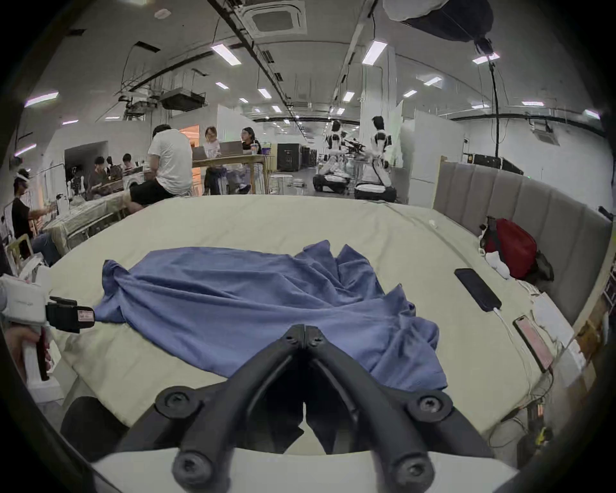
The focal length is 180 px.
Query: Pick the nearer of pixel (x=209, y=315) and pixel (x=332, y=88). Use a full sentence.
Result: Out of pixel (x=209, y=315) and pixel (x=332, y=88), closest to the camera is pixel (x=209, y=315).
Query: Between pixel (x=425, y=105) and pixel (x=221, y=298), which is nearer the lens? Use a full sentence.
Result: Of pixel (x=221, y=298) and pixel (x=425, y=105), nearest the camera position is pixel (x=221, y=298).
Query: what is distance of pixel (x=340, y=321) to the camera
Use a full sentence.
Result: The estimated depth of pixel (x=340, y=321) from the camera is 0.8 feet.
